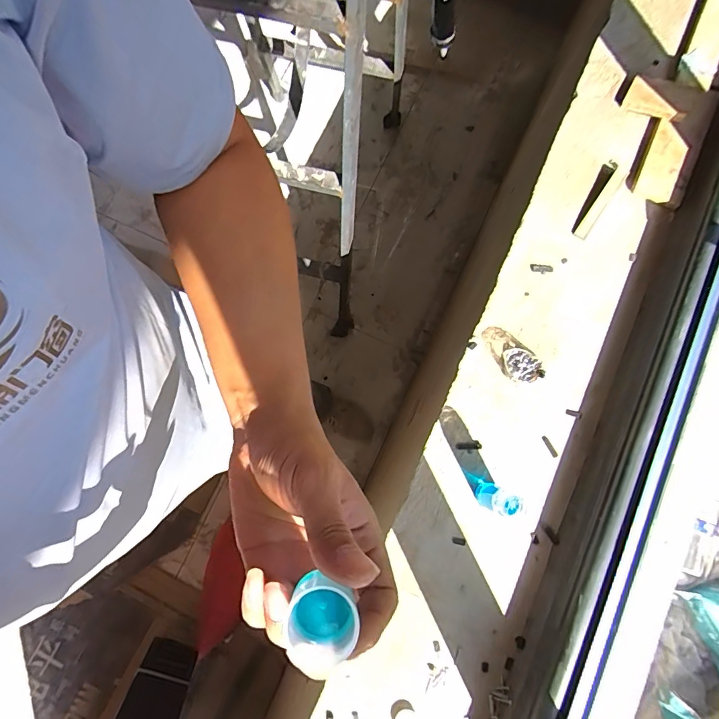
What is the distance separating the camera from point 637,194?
674mm

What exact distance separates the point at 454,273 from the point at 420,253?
13.7 centimetres

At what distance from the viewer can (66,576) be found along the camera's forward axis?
0.870 feet

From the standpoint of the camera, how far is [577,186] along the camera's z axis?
2.212 ft

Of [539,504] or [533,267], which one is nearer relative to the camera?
[539,504]

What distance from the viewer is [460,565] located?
0.573 m

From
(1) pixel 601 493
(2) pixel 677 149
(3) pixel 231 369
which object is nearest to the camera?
(3) pixel 231 369

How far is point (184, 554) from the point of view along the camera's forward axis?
4.207 ft

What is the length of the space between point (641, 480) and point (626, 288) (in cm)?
28.7

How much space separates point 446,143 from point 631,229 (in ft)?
3.406

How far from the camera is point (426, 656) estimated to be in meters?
0.554

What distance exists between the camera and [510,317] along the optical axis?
2.099ft

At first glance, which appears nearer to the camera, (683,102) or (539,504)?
(539,504)

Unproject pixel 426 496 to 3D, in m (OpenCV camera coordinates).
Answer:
(0.094, 0.191, 0.593)

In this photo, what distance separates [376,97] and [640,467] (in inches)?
60.47

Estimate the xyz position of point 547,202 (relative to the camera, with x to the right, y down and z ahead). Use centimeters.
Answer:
(29.6, -24.7, 67.1)

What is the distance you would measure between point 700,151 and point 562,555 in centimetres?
68.1

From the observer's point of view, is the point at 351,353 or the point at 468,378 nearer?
the point at 468,378

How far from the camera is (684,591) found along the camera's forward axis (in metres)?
1.251

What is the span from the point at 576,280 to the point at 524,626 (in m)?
0.492

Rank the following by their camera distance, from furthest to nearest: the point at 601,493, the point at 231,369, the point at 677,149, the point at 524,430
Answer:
the point at 677,149 > the point at 524,430 > the point at 601,493 > the point at 231,369

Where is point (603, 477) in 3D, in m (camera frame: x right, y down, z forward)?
(0.312, 0.151, 0.544)

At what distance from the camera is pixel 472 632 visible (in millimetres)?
560
